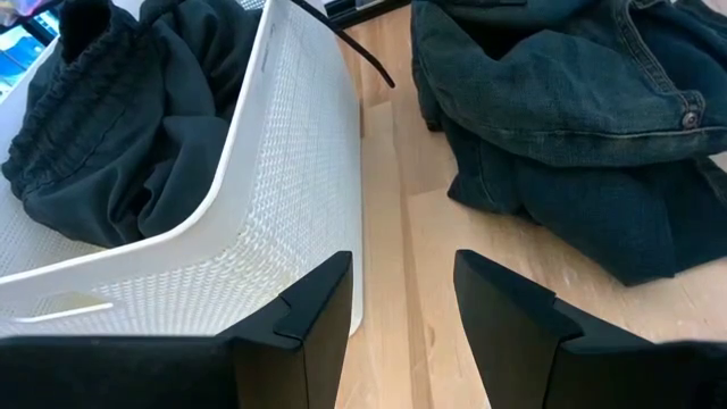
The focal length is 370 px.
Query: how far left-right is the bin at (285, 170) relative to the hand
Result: 61 mm to the left
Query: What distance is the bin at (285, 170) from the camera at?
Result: 230 mm
